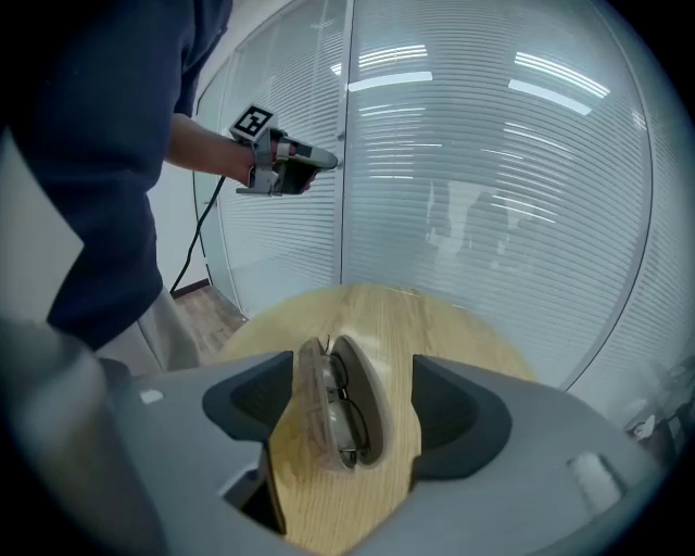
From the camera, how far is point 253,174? 9.3 inches
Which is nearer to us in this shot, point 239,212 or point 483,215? point 483,215
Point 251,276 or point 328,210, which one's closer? point 328,210
